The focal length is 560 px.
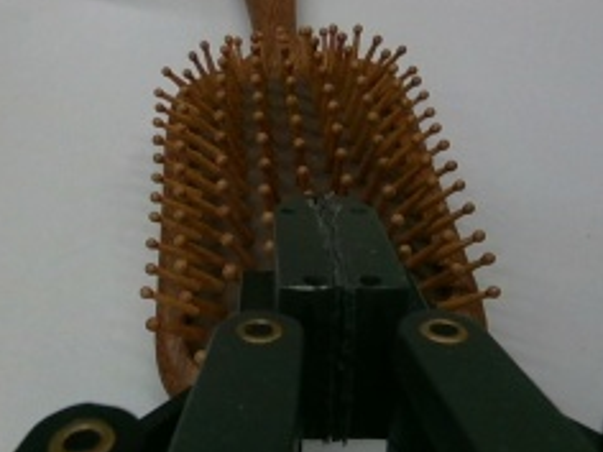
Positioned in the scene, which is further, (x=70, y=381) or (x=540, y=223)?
(x=540, y=223)

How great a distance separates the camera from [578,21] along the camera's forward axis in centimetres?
23.5

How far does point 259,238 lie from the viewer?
0.428 ft

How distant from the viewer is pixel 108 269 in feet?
0.542

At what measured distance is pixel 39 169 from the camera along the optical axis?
0.191 meters

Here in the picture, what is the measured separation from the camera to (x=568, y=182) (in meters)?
0.182

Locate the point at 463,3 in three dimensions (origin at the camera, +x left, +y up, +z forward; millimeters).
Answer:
(-71, 99, 246)

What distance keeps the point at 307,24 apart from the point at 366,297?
0.625 feet

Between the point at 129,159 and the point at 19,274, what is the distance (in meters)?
0.054

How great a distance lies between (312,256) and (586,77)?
17.7 cm

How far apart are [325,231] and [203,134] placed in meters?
0.078

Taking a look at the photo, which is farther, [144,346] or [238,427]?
[144,346]

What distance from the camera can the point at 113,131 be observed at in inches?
7.97

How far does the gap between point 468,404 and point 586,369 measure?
102mm

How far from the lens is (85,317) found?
155 mm

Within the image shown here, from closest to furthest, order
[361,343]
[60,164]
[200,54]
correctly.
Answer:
[361,343] → [60,164] → [200,54]

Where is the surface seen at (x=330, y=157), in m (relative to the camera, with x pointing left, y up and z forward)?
(-0.008, 0.020, 0.158)

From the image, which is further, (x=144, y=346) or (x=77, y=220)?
(x=77, y=220)

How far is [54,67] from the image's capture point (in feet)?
0.745

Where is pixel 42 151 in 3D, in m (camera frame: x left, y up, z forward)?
(0.095, 0.027, 0.197)

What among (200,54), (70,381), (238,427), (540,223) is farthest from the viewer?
(200,54)

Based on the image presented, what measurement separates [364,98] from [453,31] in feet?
0.307

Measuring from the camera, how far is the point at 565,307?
6.09 inches
